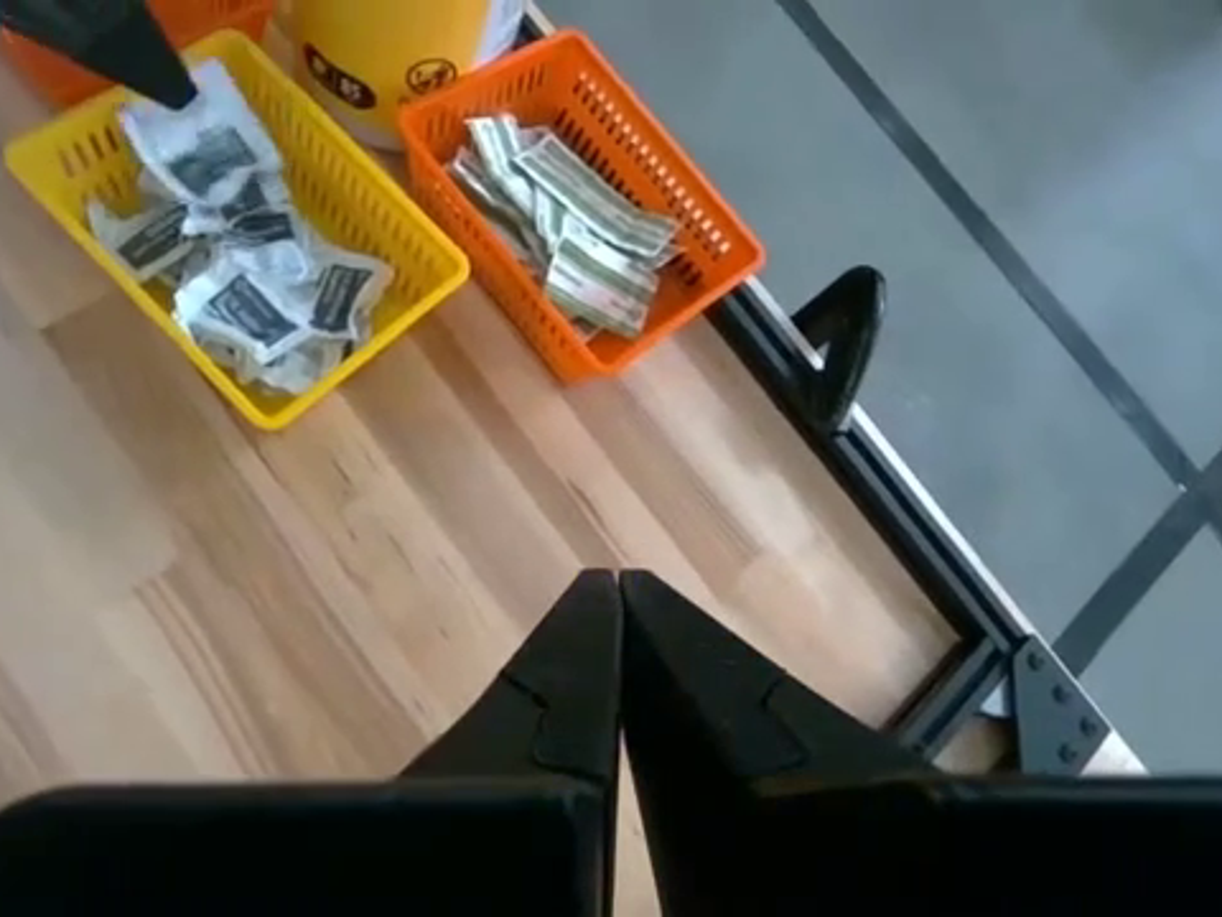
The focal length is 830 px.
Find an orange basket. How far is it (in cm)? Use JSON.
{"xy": [551, 85], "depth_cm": 41.9}
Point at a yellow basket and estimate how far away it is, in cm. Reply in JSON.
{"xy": [70, 161], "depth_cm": 33.3}
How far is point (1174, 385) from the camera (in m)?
1.776
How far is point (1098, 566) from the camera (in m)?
1.574
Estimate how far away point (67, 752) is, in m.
0.310
